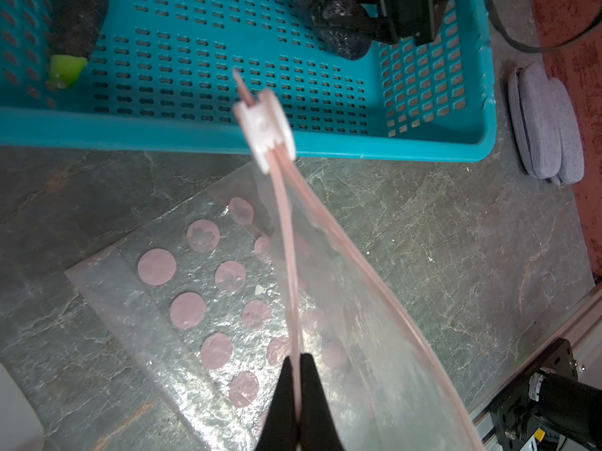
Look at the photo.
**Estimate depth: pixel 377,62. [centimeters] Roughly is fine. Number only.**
29

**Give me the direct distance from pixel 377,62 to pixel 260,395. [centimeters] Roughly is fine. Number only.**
34

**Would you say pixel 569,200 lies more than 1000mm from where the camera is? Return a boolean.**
False

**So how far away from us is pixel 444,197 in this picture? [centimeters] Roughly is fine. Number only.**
33

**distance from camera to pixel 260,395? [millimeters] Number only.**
225

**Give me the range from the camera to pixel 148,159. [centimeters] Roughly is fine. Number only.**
20

